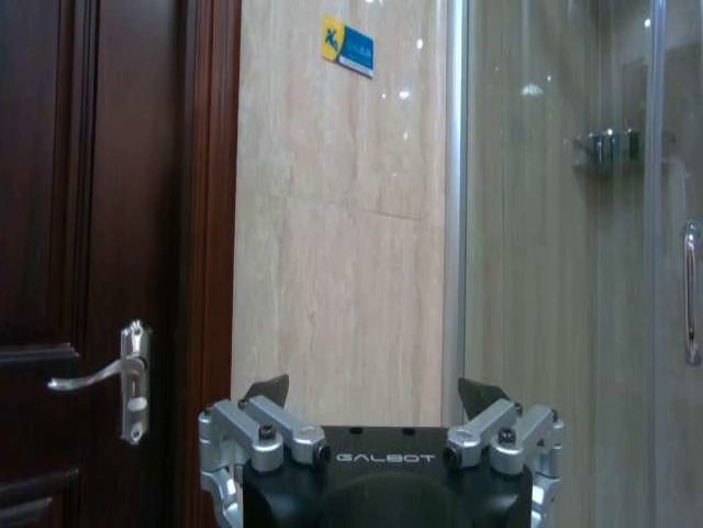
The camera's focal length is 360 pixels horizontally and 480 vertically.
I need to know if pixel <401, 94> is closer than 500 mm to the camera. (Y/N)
N
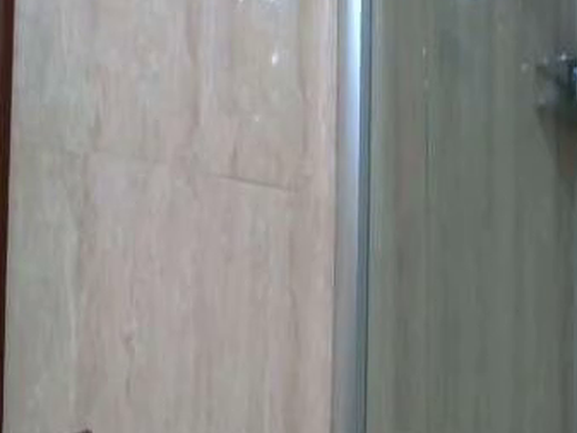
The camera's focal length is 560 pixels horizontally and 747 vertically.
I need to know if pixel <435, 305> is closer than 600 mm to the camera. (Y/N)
N
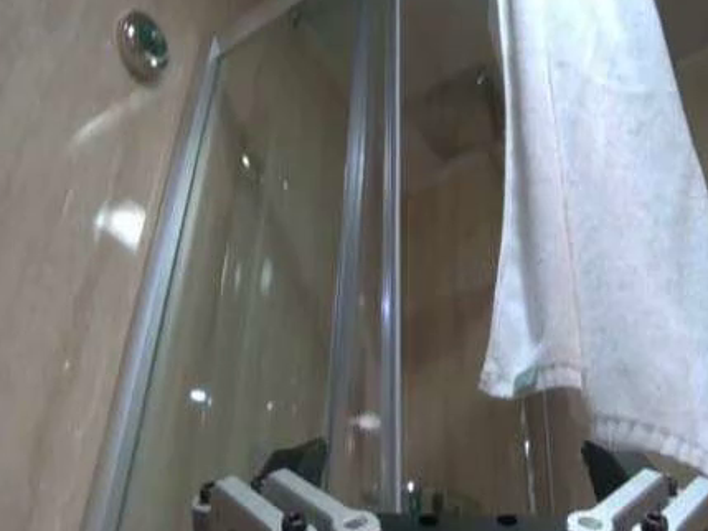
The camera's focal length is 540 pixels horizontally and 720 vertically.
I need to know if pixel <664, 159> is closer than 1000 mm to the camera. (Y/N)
Y
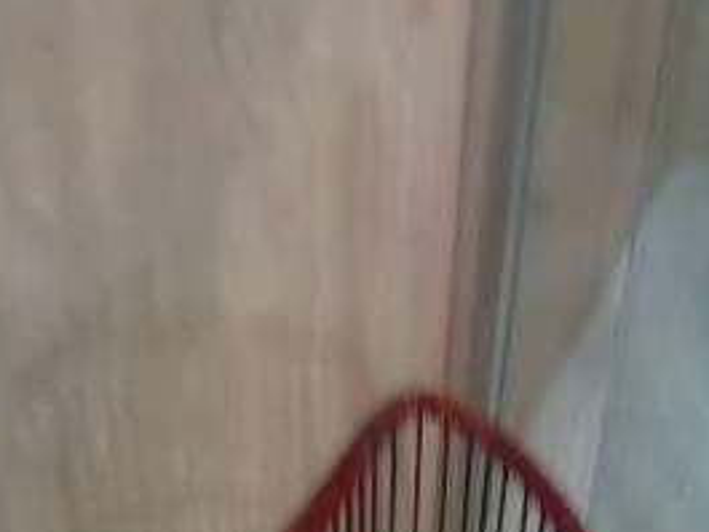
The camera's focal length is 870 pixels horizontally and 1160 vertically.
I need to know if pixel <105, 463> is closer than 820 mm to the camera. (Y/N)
Y
